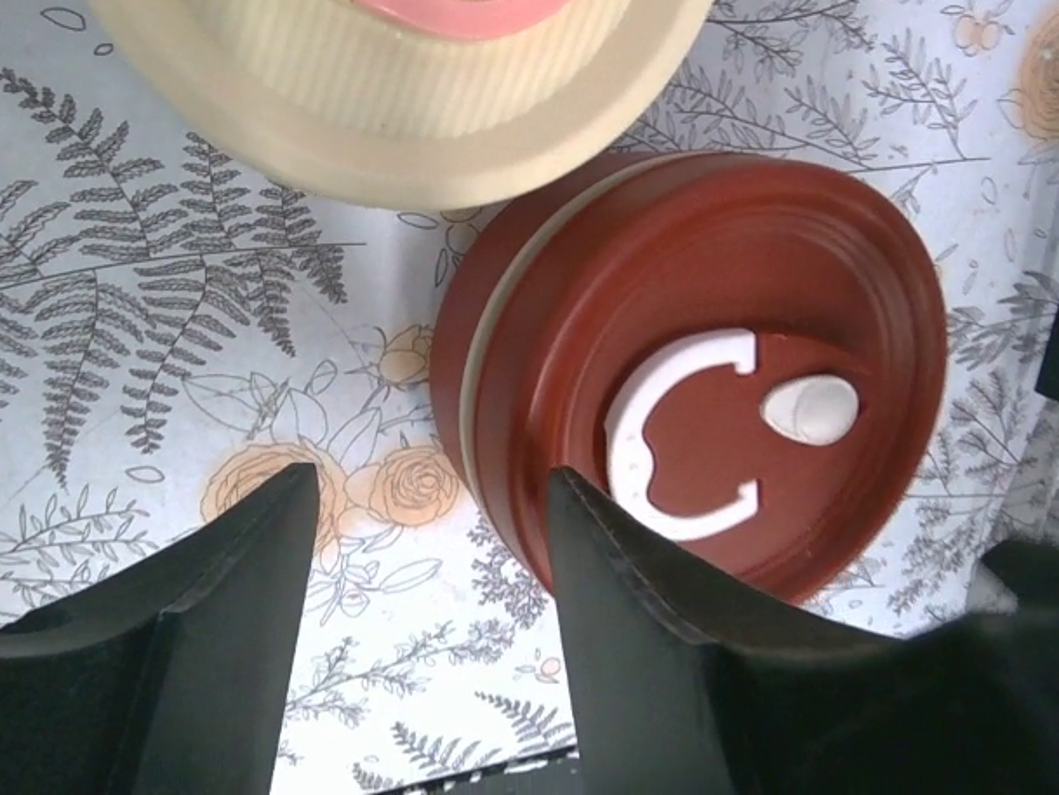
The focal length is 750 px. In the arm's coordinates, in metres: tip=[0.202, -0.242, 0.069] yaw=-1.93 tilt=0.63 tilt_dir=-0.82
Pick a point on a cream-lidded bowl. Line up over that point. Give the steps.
Cream-lidded bowl: pixel (411, 82)
Going straight down, the gripper lands at: (364, 385)
Error right in the image ≈ -0.003 m
Error up in the image ≈ 0.074 m
Image right, in the arm's axes = (cos(yaw), sin(yaw)) = (cos(-1.93), sin(-1.93)) = (-0.352, -0.936)
Image up, in the arm's axes = (-sin(yaw), cos(yaw)) = (0.936, -0.352)
Move = error right · image right + error up · image up = -0.003 · (-0.352, -0.936) + 0.074 · (0.936, -0.352) = (0.070, -0.023) m
Target = tip + move = (0.202, -0.242) + (0.070, -0.023) = (0.272, -0.265) m
Length of the move = √(0.070² + (-0.023)²) = 0.074 m
Lined up to begin with (within 0.02 m)? 0.074 ≥ 0.02, so no
